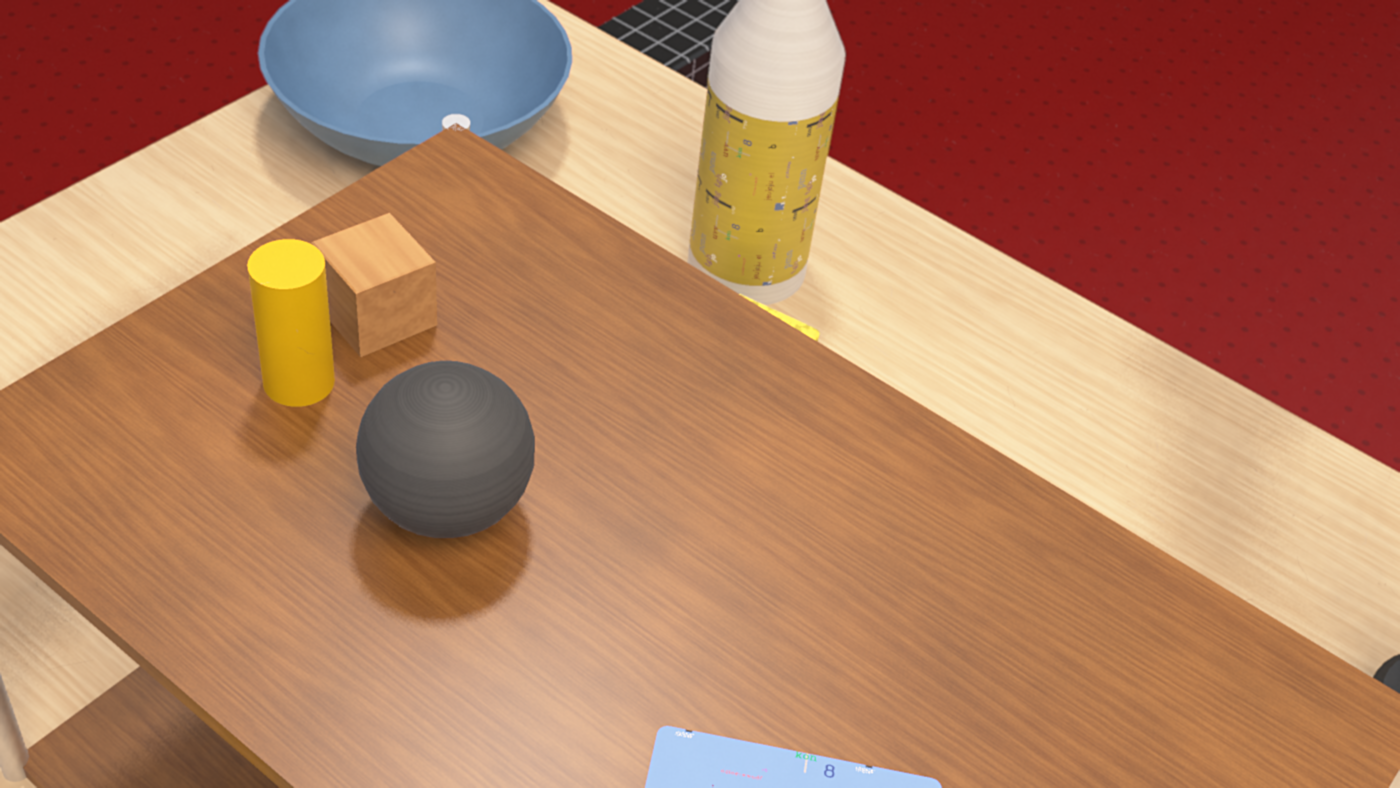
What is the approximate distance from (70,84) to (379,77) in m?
1.550

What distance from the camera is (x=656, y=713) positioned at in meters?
0.510

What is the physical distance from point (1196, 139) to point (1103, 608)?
2.156 metres

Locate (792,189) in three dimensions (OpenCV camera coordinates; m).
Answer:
(0.048, -0.107, 0.881)

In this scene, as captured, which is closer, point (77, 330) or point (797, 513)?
point (797, 513)

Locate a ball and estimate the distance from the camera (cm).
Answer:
(445, 449), 51.0 cm

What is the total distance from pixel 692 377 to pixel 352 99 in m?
0.495

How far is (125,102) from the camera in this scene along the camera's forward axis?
2387mm

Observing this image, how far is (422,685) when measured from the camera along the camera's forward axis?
0.509 m

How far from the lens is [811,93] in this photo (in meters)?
0.839

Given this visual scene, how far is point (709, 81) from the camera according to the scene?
2.834 feet

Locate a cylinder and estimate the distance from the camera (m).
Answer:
[292,321], 0.556 m

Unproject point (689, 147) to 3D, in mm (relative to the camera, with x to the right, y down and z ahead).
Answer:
(-6, -151, 1032)

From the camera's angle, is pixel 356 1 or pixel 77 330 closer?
pixel 77 330

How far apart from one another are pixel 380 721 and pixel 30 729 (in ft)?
0.930

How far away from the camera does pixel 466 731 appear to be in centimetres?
49.9

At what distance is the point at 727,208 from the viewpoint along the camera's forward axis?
2.927 ft

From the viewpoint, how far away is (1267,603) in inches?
32.23

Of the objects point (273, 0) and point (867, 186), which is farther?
point (273, 0)
